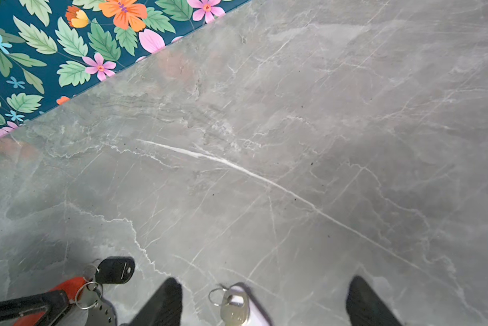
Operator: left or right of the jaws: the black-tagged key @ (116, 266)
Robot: left
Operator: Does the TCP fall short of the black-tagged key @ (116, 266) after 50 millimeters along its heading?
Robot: Yes.
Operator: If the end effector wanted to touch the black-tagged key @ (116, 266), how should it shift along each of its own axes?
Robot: Left: 145 millimeters, down: 147 millimeters, forward: 128 millimeters.
